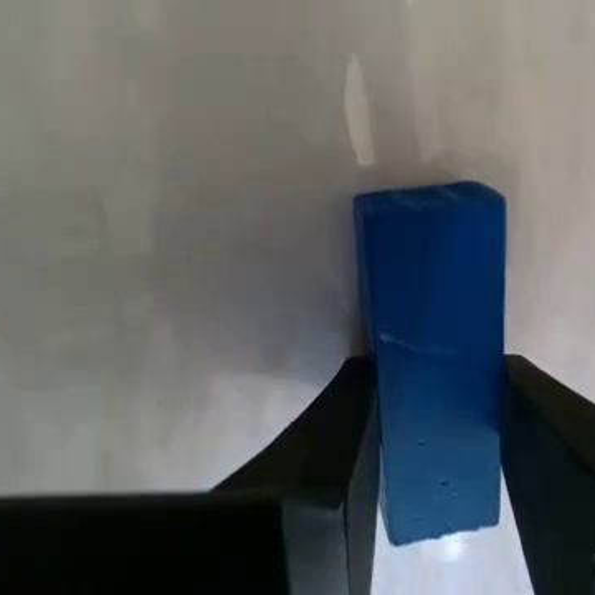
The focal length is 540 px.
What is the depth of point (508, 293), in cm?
11.6
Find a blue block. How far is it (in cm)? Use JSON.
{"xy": [432, 230], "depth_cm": 9.0}
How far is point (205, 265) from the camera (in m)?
0.10
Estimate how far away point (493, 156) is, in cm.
10.5
